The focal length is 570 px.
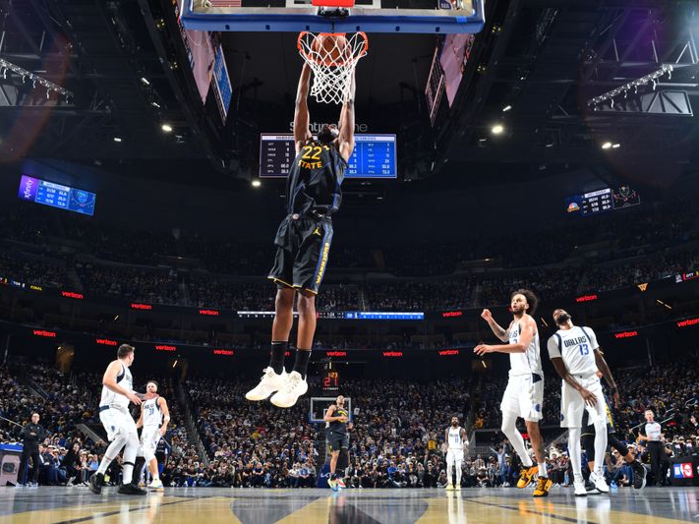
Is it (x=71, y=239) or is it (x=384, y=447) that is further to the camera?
(x=71, y=239)

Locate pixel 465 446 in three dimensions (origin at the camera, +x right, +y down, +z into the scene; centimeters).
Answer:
(333, 532, 1636)

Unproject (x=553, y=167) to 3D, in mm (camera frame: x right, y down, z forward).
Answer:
(11236, -5187, 31342)

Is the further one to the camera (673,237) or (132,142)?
(673,237)

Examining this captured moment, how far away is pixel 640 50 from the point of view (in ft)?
52.3

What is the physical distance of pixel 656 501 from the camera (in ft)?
16.3

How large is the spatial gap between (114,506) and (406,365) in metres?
29.9

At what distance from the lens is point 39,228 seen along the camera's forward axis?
1191 inches

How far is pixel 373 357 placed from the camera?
30.9 meters

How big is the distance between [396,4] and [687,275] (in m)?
23.5

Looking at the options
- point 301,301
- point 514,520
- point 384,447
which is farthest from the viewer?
point 384,447

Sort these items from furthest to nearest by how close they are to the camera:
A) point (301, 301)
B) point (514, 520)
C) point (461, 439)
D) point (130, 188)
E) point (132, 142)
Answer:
1. point (130, 188)
2. point (132, 142)
3. point (461, 439)
4. point (301, 301)
5. point (514, 520)

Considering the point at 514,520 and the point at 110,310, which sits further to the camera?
the point at 110,310

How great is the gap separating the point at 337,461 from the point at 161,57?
10639 mm

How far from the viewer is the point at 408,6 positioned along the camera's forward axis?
267 inches

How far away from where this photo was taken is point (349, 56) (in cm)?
668

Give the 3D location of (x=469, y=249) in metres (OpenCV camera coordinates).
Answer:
(7.32, -0.78, 34.74)

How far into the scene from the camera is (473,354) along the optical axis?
32358 millimetres

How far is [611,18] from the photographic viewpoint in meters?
13.6

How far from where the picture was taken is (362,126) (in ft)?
68.2

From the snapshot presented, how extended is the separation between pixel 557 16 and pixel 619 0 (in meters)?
1.30

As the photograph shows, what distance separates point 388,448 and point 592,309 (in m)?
15.1

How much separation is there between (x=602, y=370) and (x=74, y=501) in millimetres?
5996
